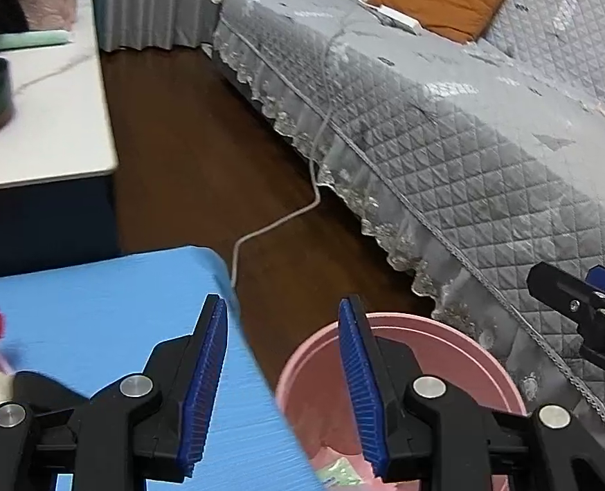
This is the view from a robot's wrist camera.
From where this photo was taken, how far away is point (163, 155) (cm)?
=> 116.0 cm.
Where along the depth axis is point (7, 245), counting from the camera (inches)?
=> 12.7 in.
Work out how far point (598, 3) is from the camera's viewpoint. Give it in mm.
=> 856 mm.
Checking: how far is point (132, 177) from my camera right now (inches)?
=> 41.4 in.
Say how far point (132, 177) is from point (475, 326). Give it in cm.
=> 88.9 cm.
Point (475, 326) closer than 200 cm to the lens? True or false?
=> True.
